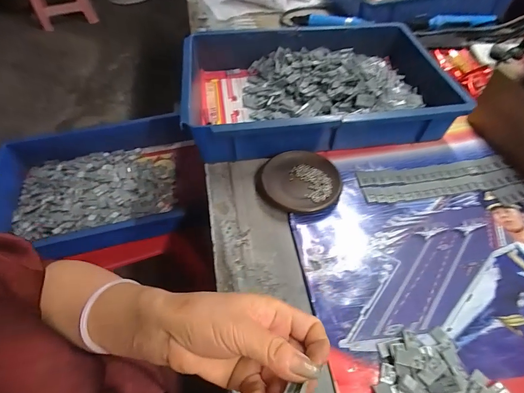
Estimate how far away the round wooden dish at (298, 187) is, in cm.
42.6
